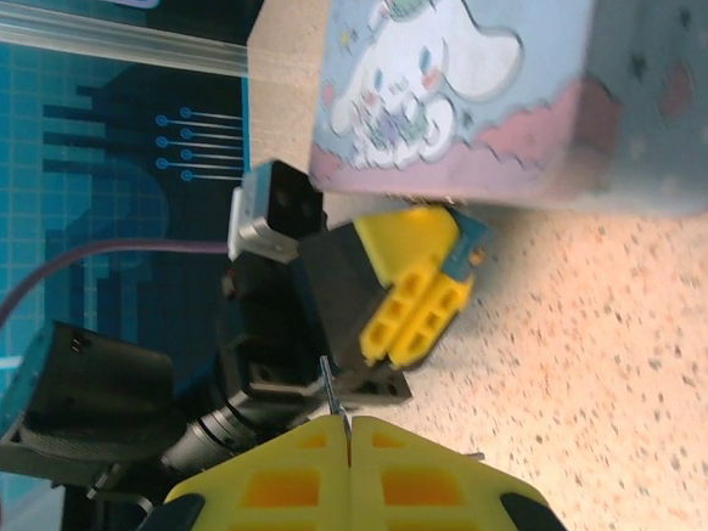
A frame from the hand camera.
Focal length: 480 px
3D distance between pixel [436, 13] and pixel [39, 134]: 75.1 cm.
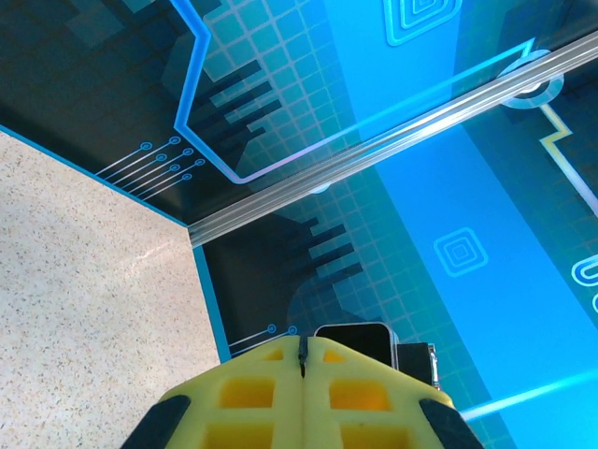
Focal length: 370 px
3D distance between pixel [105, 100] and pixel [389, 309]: 56.1 cm.
